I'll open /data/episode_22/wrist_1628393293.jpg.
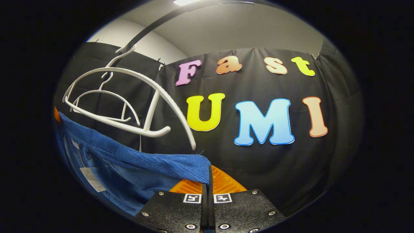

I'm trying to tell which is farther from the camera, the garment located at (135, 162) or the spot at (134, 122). The spot at (134, 122), I'd say.
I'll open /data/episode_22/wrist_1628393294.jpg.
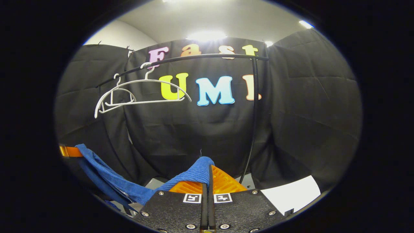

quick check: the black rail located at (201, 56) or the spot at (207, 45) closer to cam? It looks like the black rail located at (201, 56) is nearer.
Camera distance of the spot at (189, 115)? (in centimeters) Maybe 99.9cm.
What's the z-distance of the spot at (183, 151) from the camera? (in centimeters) 102.5cm or so.
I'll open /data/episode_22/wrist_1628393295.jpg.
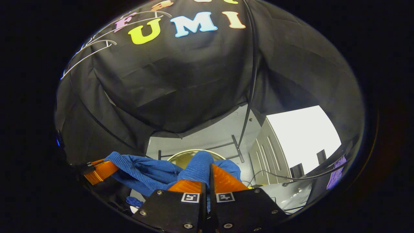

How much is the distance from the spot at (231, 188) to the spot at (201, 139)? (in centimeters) About 110.7cm apart.
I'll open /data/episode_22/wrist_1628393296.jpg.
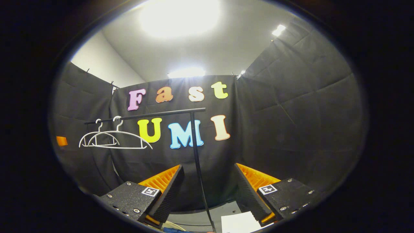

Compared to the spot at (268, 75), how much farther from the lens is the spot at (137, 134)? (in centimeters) Roughly 43.4cm farther from the camera.
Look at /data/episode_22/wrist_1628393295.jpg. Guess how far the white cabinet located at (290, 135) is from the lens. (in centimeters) I'd say 41.3cm.
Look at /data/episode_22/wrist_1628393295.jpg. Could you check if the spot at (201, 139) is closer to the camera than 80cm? Nope
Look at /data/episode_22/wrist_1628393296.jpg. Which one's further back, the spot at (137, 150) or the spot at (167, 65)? That would be the spot at (167, 65).
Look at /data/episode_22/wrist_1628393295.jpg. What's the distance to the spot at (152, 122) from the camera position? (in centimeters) 107.0cm.
